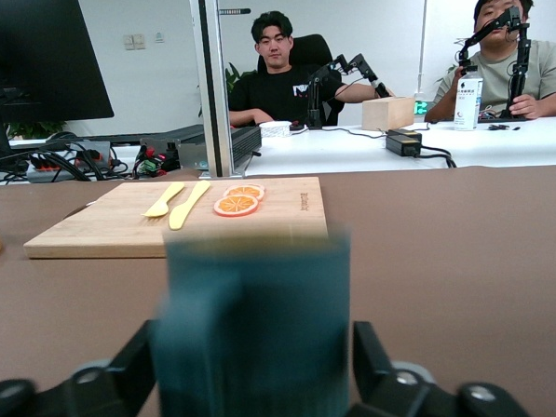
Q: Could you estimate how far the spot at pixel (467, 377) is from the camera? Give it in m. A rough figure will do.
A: ~0.21 m
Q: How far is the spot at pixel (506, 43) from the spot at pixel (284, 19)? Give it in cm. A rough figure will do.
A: ~100 cm
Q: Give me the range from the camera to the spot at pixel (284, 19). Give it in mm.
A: ~1765 mm
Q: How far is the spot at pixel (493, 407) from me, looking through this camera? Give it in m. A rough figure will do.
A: ~0.09 m
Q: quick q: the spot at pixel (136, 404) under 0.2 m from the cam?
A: yep
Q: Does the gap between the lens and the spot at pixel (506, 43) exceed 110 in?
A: nope
